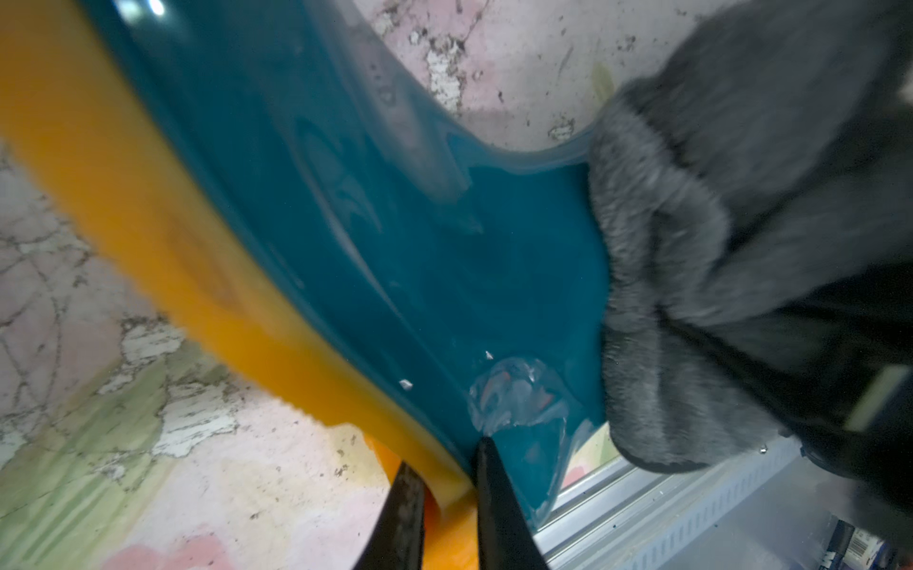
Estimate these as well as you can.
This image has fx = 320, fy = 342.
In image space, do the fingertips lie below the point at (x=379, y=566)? No.
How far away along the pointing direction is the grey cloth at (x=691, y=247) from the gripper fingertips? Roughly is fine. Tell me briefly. 1 inch along the approach axis.
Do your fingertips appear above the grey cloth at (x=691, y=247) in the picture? No.
